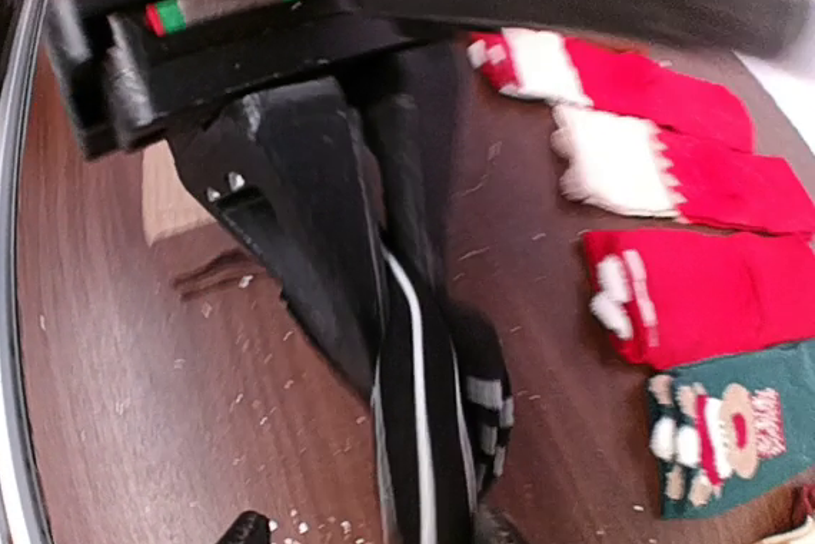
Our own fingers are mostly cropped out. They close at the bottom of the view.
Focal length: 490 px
The horizontal offset in the image from the tool tip to the sock @ 682,298 is 0.184 m to the right.
Seen from the camera, the sock @ 682,298 lies at a depth of 0.241 m.
